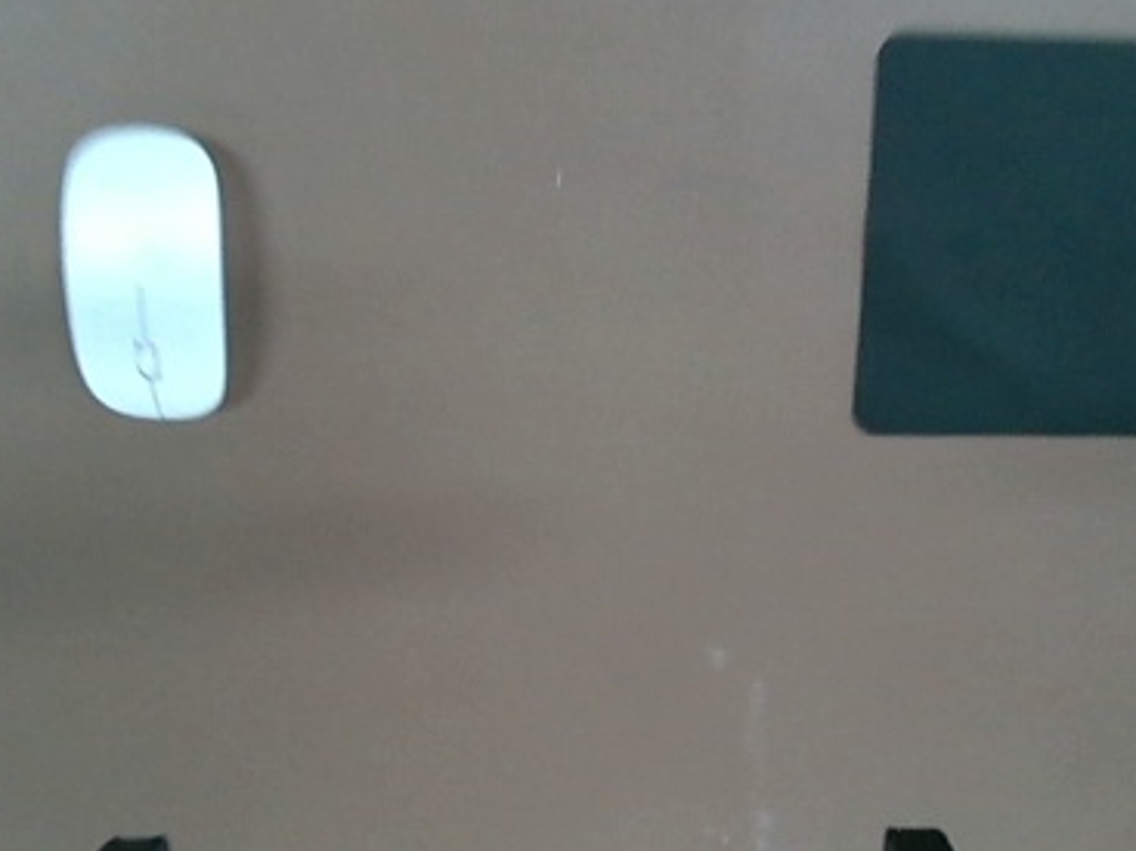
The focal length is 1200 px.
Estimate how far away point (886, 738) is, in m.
0.545
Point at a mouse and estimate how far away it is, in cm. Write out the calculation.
Location: (143, 187)
Edges: (136, 124), (151, 417)
Span in pixels = sqrt((151 - 136)^2 + (417 - 124)^2) = 293 px
Real span ≈ 11.4 cm
Depth = focal length * real span / span in pixels = 1200 * 11.4 / 293 = 46.7 cm
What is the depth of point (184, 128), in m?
0.459
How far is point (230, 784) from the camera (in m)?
0.534
